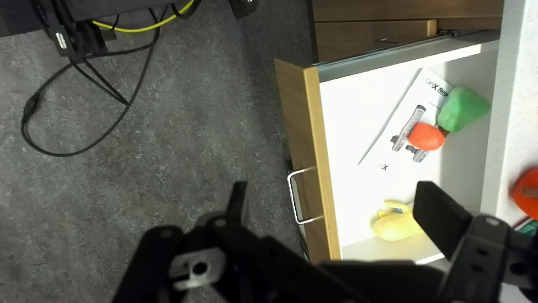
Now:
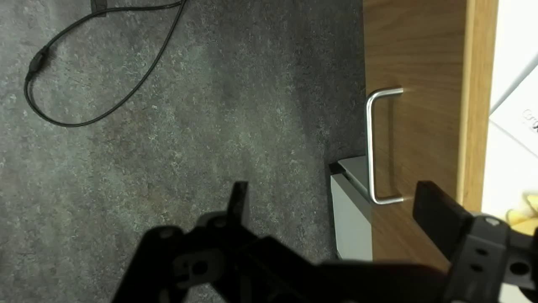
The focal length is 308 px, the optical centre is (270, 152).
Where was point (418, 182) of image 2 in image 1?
on the gripper
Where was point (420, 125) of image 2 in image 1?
[311, 190]
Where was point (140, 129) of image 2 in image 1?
[127, 151]
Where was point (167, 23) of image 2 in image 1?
[140, 62]
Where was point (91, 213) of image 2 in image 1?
[93, 224]
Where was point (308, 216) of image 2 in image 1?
[275, 202]
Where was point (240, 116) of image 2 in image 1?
[211, 131]
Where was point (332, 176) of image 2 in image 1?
[289, 171]
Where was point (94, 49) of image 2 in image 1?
[79, 90]
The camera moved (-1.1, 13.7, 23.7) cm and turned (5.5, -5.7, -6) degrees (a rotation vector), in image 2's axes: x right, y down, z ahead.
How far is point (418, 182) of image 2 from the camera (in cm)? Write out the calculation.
In image 1: it moves with the camera, so can't triangulate
Depth by eye ≈ 15.7 cm
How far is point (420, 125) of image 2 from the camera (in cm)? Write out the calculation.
In image 1: (311, 190)
Lens distortion: small
With the camera's turn undone = (311, 190) rotated by (-5.5, 5.7, 6) degrees = (338, 227)
Shift in y = 227 - 125 = 102 px
Pixels from centre = 227 - 152 = 75 px
Depth = (focal length · move down - pixels from centre · move ahead) / shift = (308 · 13.7 - 75 · 23.7) / 102 = (4219.6 - 1777.5) / 102 = 2442.1 / 102 = 23.9 cm
